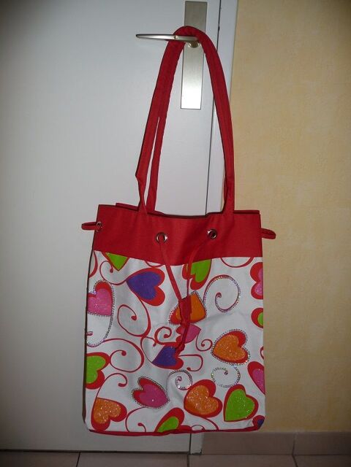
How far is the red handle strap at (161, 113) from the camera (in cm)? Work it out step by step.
Edge pixels: (183, 26), (228, 213)
Physical size ~ 39.3 cm
Size in the image = sqrt((228 - 183)**2 + (213 - 26)**2) = 192 px
Focal length ~ 380 px
Distance = focal length * physical size / size in the image = 380 * 39.3 / 192 = 77.8 cm
